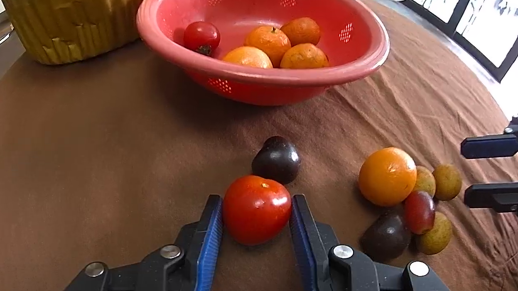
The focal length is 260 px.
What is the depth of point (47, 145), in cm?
14.6
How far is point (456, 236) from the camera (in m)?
0.136
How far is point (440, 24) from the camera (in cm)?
160.2
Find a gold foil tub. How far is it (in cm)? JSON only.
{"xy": [89, 9], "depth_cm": 16.3}
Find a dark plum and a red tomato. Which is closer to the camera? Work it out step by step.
Dark plum: pixel (276, 159), depth: about 13.9 cm
Red tomato: pixel (256, 215), depth: about 10.4 cm
Depths: 10.4 < 13.9
Closer to the camera: red tomato
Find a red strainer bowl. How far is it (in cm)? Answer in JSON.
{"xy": [372, 55], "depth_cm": 14.9}
